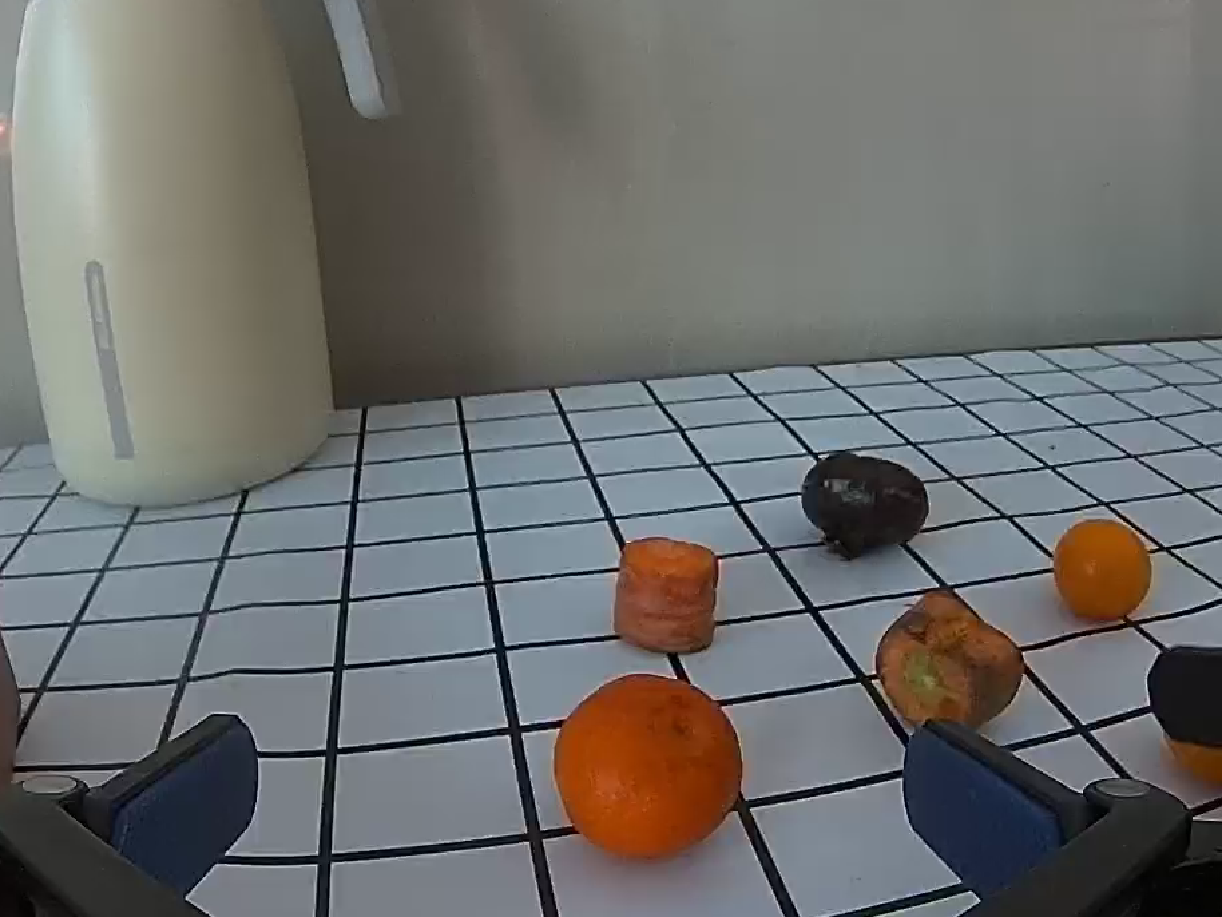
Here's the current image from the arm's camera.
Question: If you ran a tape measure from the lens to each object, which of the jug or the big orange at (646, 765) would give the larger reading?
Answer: the jug

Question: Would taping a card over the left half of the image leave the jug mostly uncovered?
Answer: no

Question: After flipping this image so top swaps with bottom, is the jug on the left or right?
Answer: left

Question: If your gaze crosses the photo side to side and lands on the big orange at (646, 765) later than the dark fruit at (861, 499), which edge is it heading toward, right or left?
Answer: left

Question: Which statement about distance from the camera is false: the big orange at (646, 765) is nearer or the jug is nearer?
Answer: the jug is nearer

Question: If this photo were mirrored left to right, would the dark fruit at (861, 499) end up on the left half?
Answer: yes

